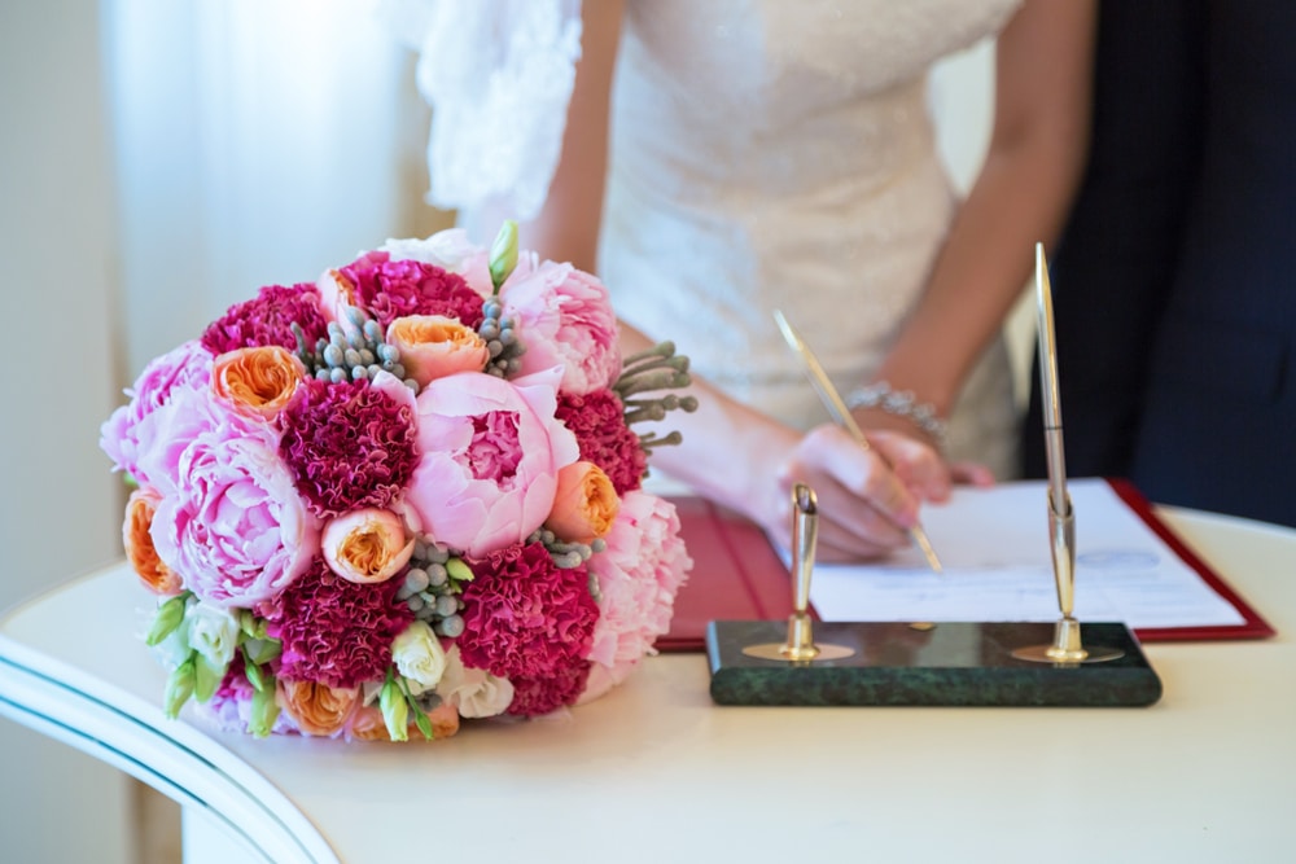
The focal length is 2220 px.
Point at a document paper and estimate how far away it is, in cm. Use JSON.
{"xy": [1024, 571], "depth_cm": 127.4}
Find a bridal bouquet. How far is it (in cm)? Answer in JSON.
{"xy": [402, 498], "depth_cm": 100.9}
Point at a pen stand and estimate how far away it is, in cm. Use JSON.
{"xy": [913, 657], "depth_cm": 111.0}
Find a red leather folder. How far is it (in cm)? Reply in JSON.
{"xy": [766, 578], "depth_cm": 128.5}
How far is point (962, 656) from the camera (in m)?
1.113
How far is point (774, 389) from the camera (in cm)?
169.5
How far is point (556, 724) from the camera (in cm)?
107.6
